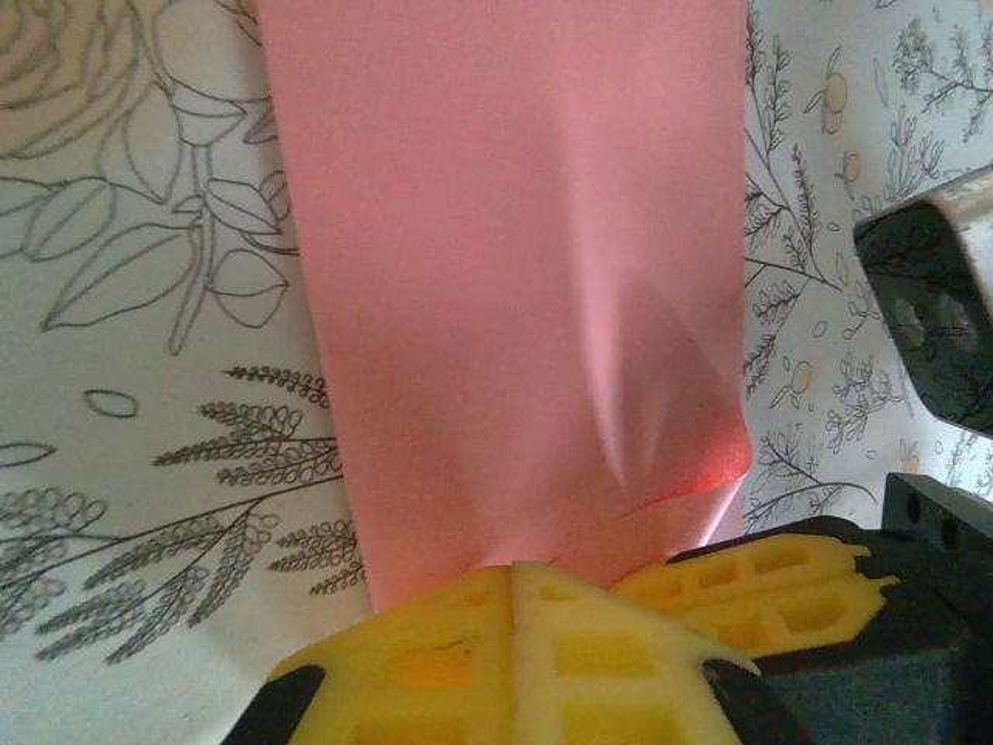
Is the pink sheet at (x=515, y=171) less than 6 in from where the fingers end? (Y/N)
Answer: Y
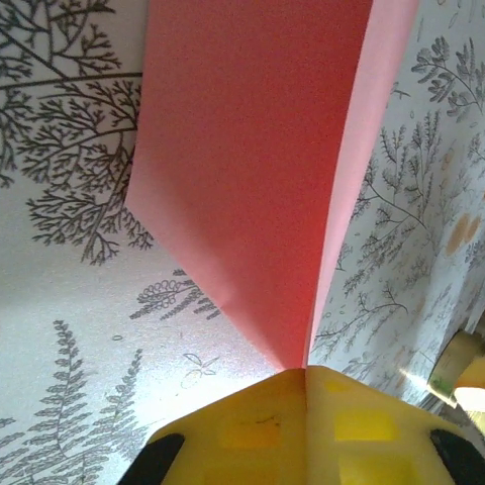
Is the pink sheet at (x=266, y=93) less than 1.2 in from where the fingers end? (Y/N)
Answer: N
